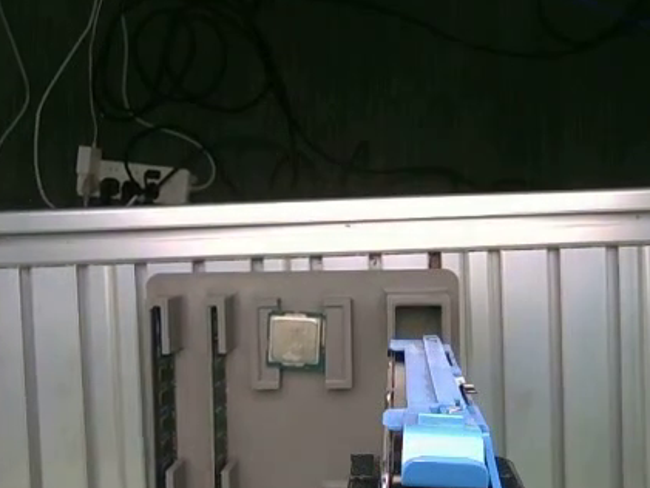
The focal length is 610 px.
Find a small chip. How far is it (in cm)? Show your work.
Pixel: (295, 346)
Edge pixels: (295, 312), (295, 368)
Size in the image = 368 − 312 = 56 px
Physical size ≈ 3.6 cm
Distance = focal length × physical size / size in the image = 610 × 3.6 / 56 = 39.2 cm
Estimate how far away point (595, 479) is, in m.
0.41
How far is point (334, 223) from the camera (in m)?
0.41
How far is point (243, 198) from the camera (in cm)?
123.3
